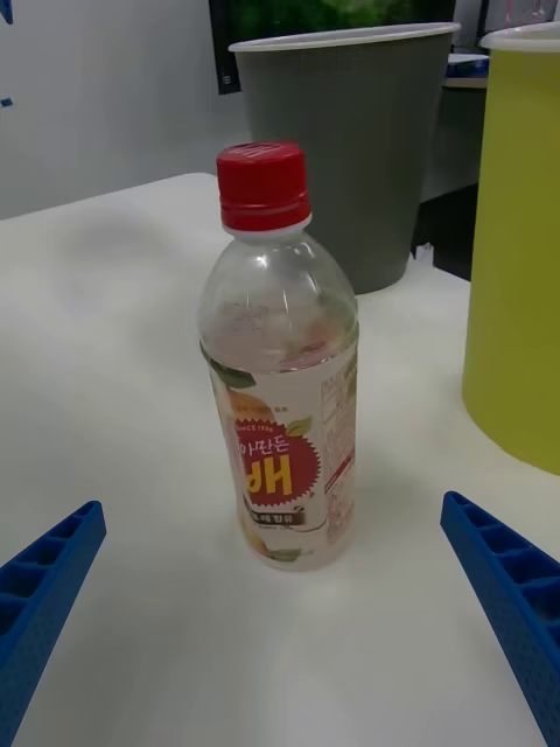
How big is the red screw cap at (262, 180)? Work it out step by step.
Real size ≈ 3.0 cm
Edges: (259, 143), (267, 231)
Size in pixels = sqrt((267 - 259)^2 + (231 - 143)^2) = 88 px
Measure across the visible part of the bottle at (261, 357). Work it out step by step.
Real size ≈ 6.2 cm
Edges: (204, 357), (356, 357)
Size in pixels = 356 - 204 = 152 px
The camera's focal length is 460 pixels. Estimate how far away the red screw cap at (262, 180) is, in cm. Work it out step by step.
Distance = focal length * real size / size in pixels = 460 * 3.0 / 88 = 15.7 cm
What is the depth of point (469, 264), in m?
2.173
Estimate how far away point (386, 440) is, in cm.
33.1
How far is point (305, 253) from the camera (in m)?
0.165
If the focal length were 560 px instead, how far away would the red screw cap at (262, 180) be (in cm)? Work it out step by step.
Distance = focal length * real size / size in pixels = 560 * 3.0 / 88 = 19.1 cm
